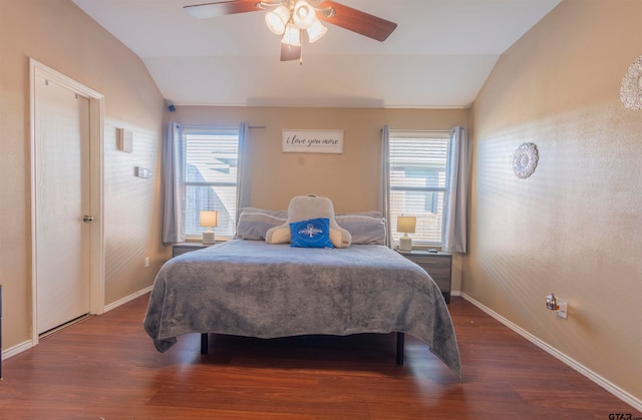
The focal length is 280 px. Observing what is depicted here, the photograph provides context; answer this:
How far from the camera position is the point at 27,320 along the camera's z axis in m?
1.95

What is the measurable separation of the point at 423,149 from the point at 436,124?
34 cm

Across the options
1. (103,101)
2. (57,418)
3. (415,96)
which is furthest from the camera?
(415,96)

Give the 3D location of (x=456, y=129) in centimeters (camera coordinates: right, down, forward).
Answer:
(165, -97, 333)

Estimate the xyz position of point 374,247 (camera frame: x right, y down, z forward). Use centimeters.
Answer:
(54, 37, 277)

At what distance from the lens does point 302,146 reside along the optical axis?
353cm

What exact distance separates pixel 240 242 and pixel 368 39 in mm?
2367

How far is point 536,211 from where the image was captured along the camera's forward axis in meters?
2.29

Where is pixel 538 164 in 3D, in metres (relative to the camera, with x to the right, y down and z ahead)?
(1.80, -0.37, 2.28)

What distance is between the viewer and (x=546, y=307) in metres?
2.13

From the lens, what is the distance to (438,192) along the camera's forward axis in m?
3.57

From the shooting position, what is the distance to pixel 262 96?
342cm

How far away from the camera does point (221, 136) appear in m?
3.64

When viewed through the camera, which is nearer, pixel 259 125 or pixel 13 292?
pixel 13 292

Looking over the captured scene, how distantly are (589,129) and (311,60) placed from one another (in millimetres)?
2473

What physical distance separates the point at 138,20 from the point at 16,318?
8.48 feet

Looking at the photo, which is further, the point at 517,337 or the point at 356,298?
the point at 517,337

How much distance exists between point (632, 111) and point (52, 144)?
3962 mm

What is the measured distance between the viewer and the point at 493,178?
293cm

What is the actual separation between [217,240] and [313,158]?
5.35 feet

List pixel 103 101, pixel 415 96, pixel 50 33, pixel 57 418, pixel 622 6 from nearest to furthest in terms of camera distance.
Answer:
1. pixel 57 418
2. pixel 622 6
3. pixel 50 33
4. pixel 103 101
5. pixel 415 96

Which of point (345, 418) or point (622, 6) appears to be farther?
point (622, 6)

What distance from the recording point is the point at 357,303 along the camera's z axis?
175cm
